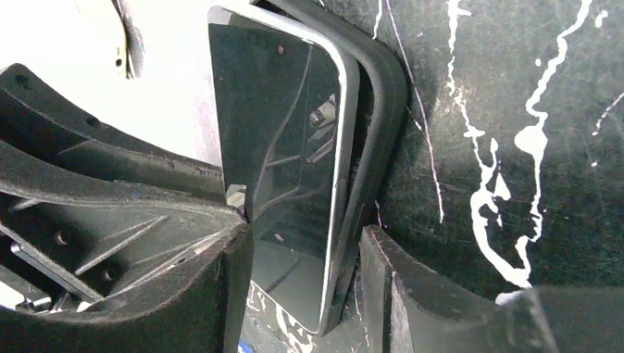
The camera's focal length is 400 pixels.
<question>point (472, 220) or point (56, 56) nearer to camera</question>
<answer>Point (472, 220).</answer>
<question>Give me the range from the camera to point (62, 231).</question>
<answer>18.3 cm.</answer>
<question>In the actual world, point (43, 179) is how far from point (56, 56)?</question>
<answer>59.0 cm.</answer>
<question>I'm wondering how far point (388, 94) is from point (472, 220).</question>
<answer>4.3 cm.</answer>
